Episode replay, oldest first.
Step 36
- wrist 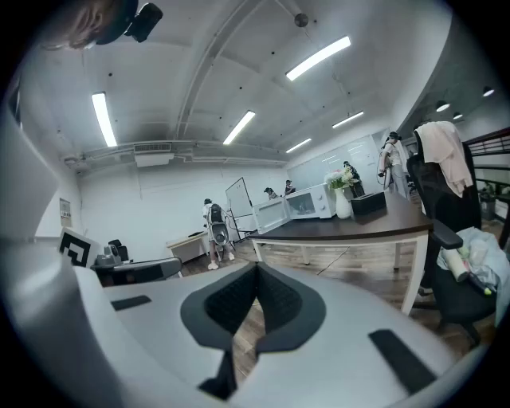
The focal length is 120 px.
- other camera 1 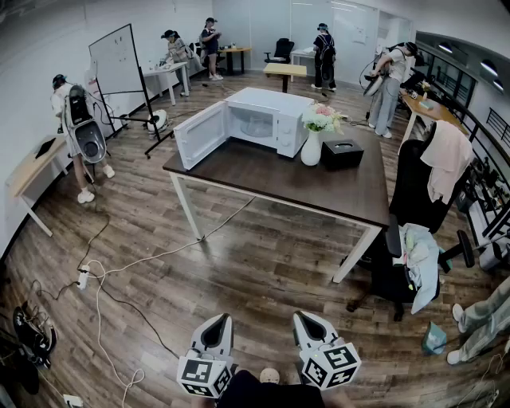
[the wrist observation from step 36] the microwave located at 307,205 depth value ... 1.00 m
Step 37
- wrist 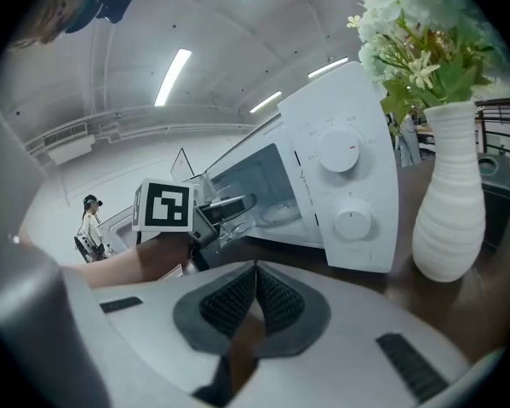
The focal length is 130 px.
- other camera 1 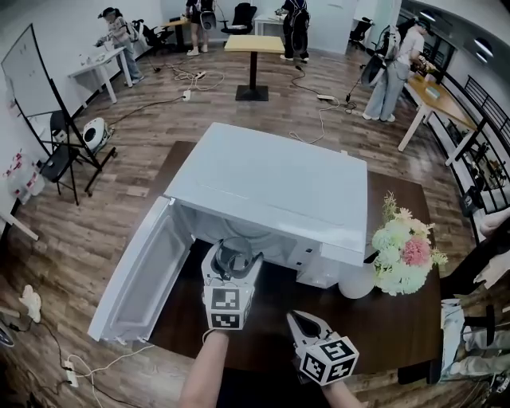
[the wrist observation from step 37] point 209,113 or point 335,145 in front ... point 335,145
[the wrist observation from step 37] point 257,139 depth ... 0.21 m
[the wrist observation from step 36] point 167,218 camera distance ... 2.93 m
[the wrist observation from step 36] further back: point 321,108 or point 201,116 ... point 321,108
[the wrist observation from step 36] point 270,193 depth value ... 4.84 m
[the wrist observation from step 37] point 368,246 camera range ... 0.12 m
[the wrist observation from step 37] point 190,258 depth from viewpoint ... 0.18 m
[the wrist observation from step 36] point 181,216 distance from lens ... 3.18 m
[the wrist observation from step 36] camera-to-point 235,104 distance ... 2.76 m
